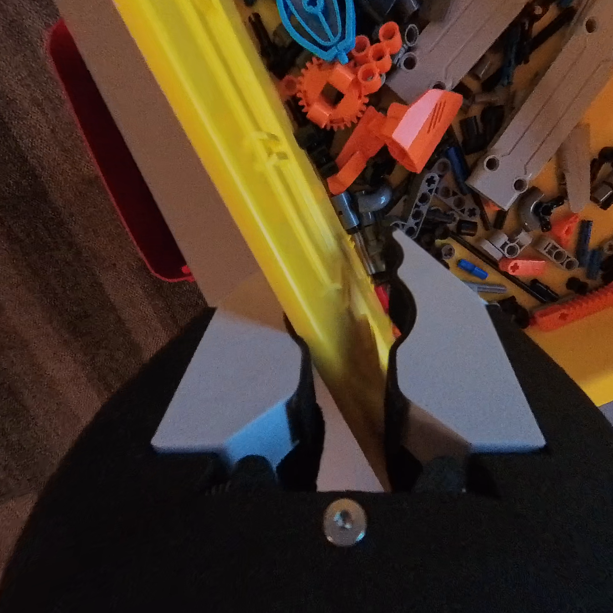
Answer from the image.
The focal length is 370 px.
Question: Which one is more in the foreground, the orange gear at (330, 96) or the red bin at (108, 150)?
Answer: The orange gear.

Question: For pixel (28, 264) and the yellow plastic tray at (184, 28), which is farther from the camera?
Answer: Pixel (28, 264).

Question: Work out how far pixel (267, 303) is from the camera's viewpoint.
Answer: ~99 mm.

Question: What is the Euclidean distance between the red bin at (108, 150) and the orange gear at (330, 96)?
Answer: ~626 mm.

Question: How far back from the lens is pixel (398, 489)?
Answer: ~106 mm.

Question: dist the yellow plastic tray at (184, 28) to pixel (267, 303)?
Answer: ~65 mm.

